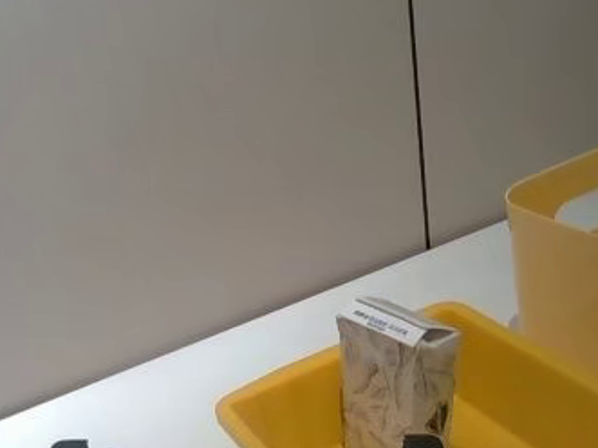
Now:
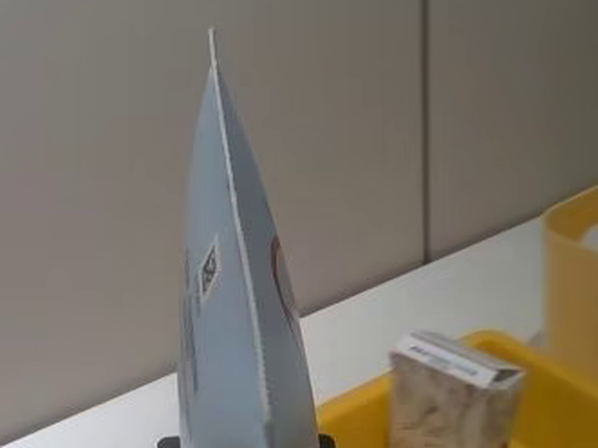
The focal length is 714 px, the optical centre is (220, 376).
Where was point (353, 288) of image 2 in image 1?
[351, 274]
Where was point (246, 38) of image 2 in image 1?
[224, 31]
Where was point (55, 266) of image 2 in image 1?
[47, 246]
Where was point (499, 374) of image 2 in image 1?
[428, 333]
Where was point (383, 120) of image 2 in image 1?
[373, 107]
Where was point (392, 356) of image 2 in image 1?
[338, 321]
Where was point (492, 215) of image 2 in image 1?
[497, 203]
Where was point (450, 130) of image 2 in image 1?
[445, 117]
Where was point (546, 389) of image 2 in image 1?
[496, 355]
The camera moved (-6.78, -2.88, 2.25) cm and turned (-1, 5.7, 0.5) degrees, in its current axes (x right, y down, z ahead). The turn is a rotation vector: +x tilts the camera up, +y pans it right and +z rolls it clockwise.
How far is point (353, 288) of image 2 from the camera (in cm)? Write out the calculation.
Match in image 1: (351, 274)
Lens distortion: small
Without the rotation = (351, 274) rotated by (1, -5.7, -0.5) degrees = (278, 262)
Parallax in x = 278 - 353 = -75 px
Pixels from centre = 278 - 220 = 58 px
Depth = (focal length * move right - pixels from centre * move ahead) / parallax = (714 * (-6.78) - 58 * 2.25) / (-75) = (-4840.92 - 130.5) / (-75) = -4971.42 / (-75) = 66.3 cm
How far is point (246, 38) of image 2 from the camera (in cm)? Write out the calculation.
Match in image 1: (224, 31)
Lens distortion: small
Without the rotation = (224, 31) rotated by (1, -5.7, -0.5) degrees = (149, 14)
Parallax in x = 149 - 246 = -97 px
Pixels from centre = 149 - 220 = -71 px
Depth = (focal length * move right - pixels from centre * move ahead) / parallax = (714 * (-6.78) - (-71) * 2.25) / (-97) = (-4840.92 - (-159.75)) / (-97) = -4681.17 / (-97) = 48.3 cm
